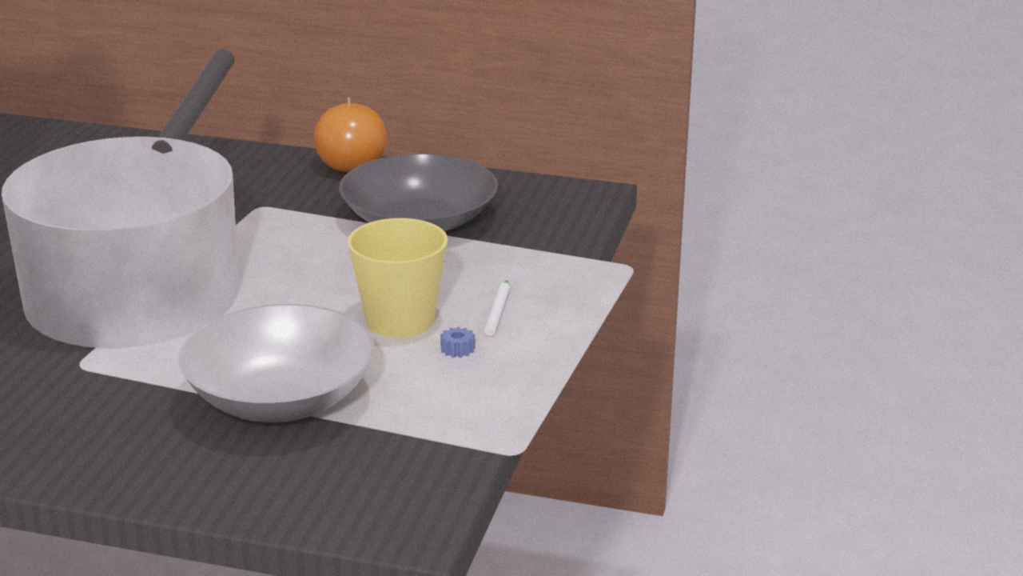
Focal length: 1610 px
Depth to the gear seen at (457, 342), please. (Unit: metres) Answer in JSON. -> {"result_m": 1.38}
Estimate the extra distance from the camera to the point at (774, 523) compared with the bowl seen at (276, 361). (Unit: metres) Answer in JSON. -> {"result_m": 0.85}
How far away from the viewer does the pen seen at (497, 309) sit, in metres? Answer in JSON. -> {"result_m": 1.44}
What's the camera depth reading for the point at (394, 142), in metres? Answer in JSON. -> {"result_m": 2.07}
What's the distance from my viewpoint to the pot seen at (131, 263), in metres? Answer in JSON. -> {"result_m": 1.36}
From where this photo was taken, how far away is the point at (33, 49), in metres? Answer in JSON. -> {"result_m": 2.14}
